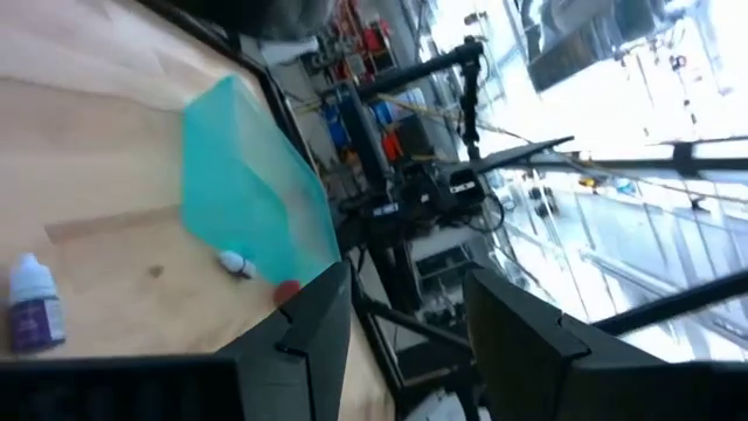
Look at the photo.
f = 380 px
<question>Side of the purple-labelled bottle at <37, 328> with respect to the end effector: left or right?</question>
<answer>I'd say left.</answer>
<question>Which direction, up or down in its own view, must the hand go to point right at the purple-labelled bottle at <37, 328>?</question>
<answer>Looks like down.</answer>
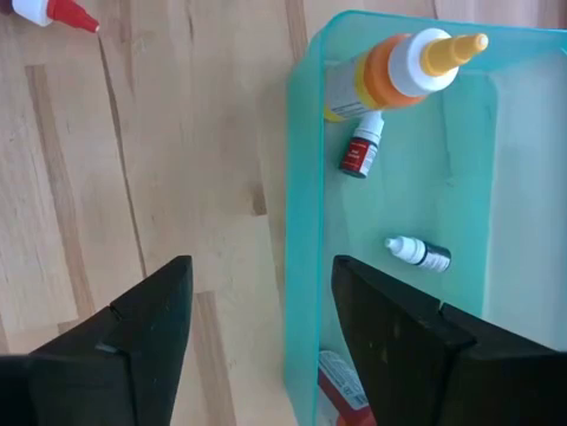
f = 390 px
<question>Side of the orange bottle at <386, 78> with respect to the end effector: left or right?</question>
<answer>I'd say right.</answer>
<question>Which direction, up or down in its own view, must the hand go to point right at the orange bottle at <386, 78>?</question>
<answer>Looks like up.</answer>
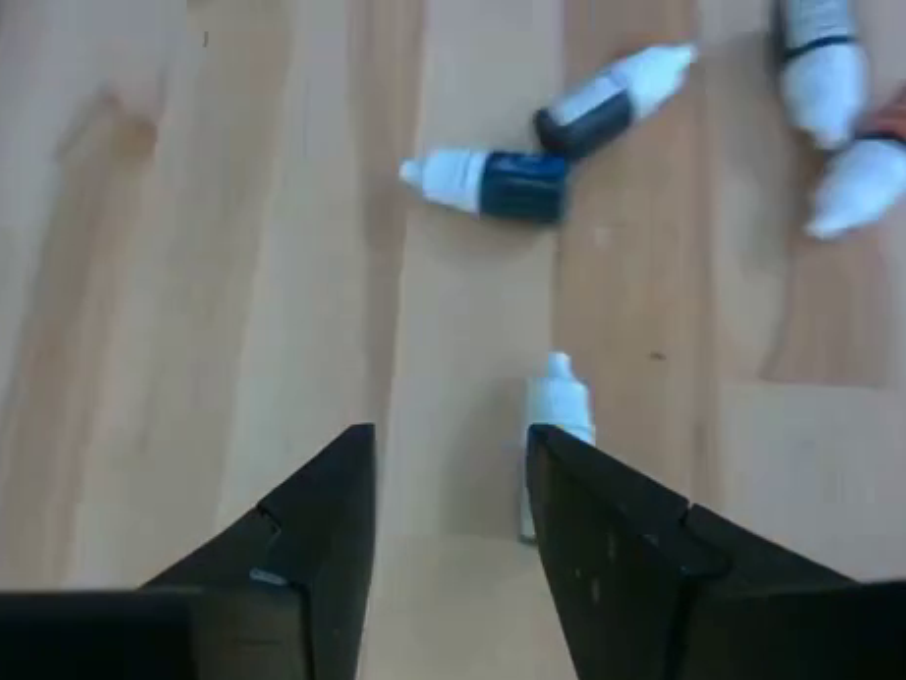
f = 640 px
<question>Side of the white cap at <875, 170> with respect to the end effector: left or right?</question>
<answer>I'd say right.</answer>
<question>Which direction, up or down in its own view, must the hand go to point right at the white cap at <875, 170>?</question>
<answer>Looks like up.</answer>
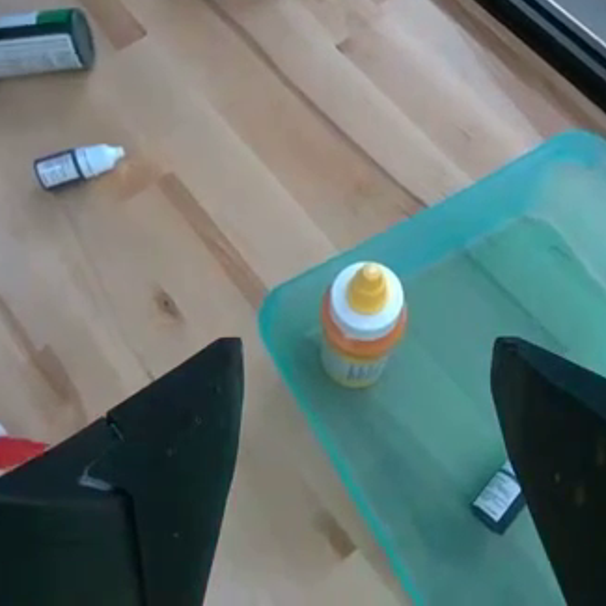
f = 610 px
<question>Side of the green-labelled bottle at <34, 43> with respect to the end effector: left or right?</question>
<answer>I'd say left.</answer>
<question>Which direction, up or down in its own view, must the hand go to point right at the green-labelled bottle at <34, 43>?</question>
<answer>Looks like up.</answer>
